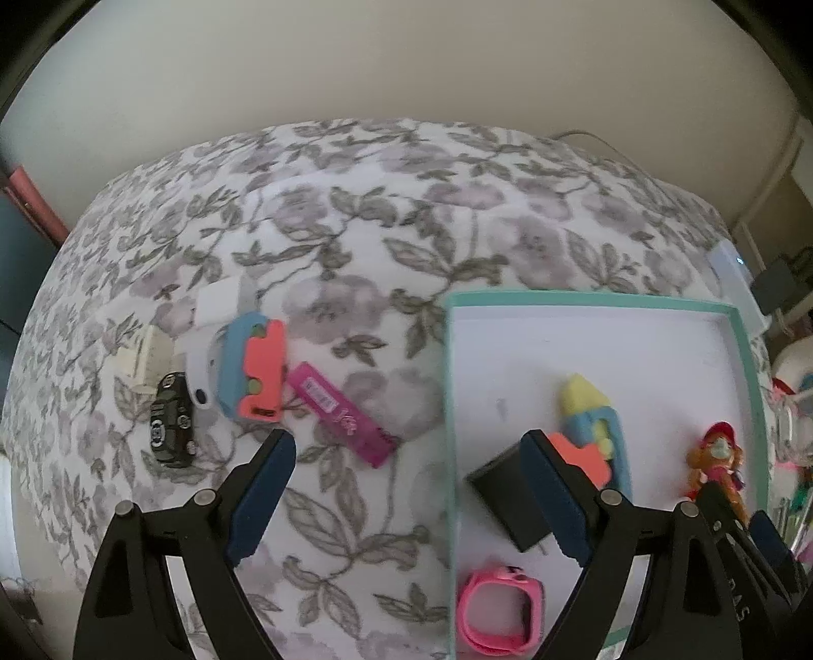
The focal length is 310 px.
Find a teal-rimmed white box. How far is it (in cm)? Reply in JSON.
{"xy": [600, 300], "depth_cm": 18.1}
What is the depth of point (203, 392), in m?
0.158
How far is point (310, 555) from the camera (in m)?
0.154
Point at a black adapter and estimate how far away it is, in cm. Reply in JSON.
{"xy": [502, 487], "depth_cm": 13.7}
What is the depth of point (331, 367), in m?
0.201
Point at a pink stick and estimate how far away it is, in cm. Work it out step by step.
Pixel: (345, 421)
Endpoints: (327, 428), (351, 401)
Apparent size = √((351 - 327)² + (428 - 401)²) = 36 px
Actual size ≈ 2.2 cm
Depth = focal length × actual size / apparent size = 310 × 2.2 / 36 = 18.9 cm
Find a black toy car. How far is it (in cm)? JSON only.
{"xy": [173, 419], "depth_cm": 17.0}
